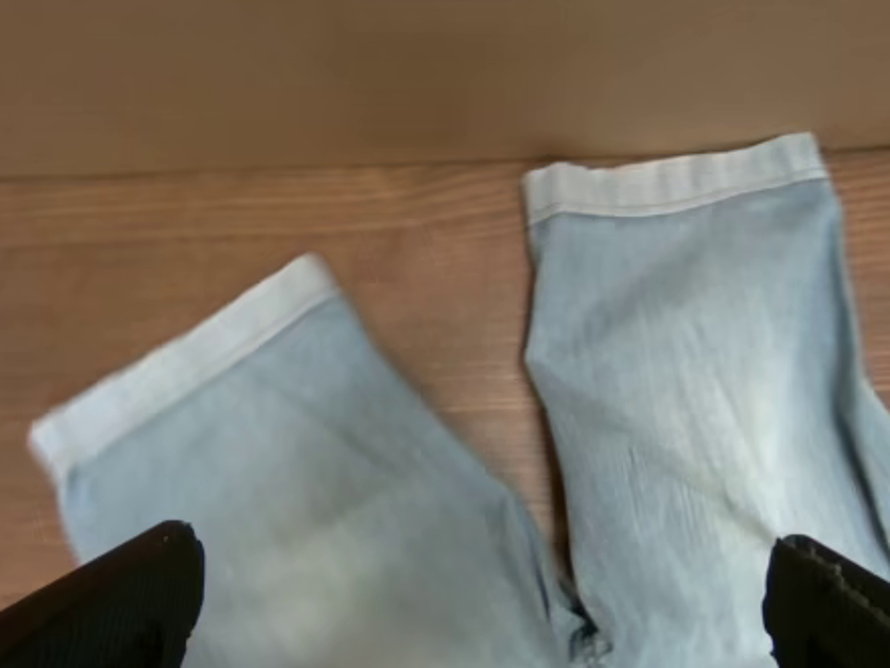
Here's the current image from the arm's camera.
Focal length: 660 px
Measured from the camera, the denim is 0.398 m away.
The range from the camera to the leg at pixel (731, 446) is 0.393 m.
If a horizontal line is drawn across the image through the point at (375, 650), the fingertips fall above it.
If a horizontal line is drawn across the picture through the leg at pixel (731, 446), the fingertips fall below it.
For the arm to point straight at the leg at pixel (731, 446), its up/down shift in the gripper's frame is 0.166 m down.
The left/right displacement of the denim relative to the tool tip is 0.136 m left.
